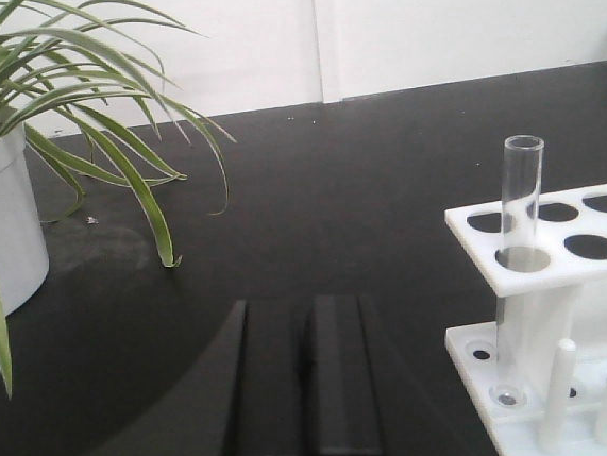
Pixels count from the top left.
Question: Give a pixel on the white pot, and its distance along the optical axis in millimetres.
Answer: (x=3, y=230), 366 mm

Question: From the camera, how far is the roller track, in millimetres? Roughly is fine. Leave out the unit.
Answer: Roller track not found.

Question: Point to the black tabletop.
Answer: (x=322, y=176)

